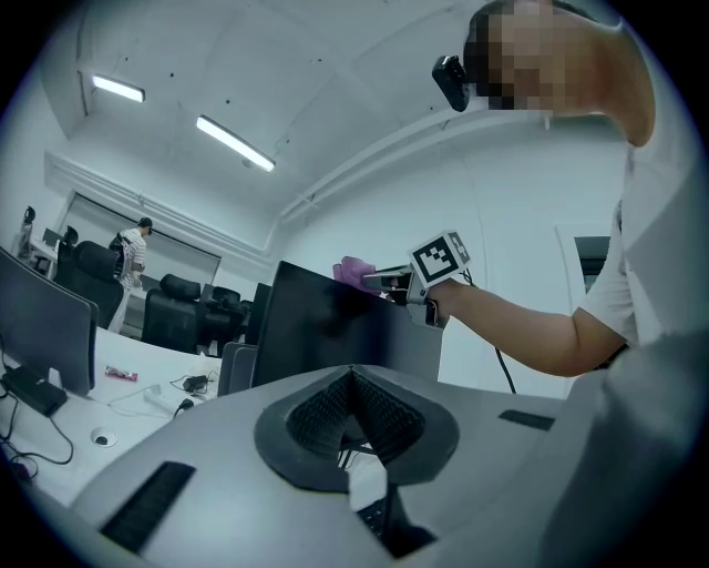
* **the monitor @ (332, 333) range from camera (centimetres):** 30
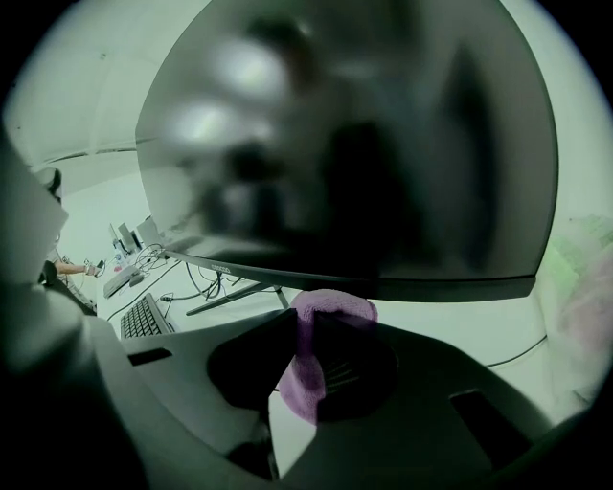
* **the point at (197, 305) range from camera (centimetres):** 29
